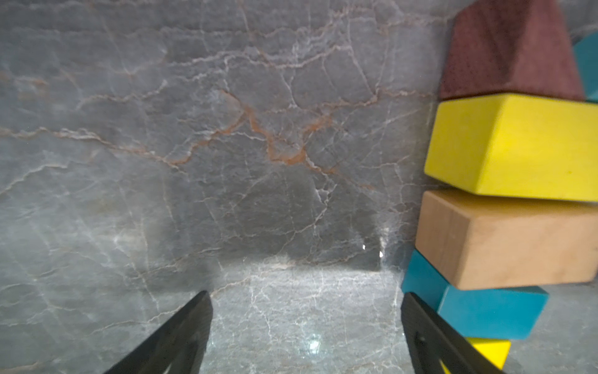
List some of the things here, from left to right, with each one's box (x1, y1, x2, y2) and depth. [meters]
blue block: [402, 250, 549, 339], 0.085 m
natural wooden block: [415, 189, 598, 290], 0.071 m
natural wooden block: [439, 0, 585, 101], 0.059 m
yellow block: [441, 338, 511, 374], 0.092 m

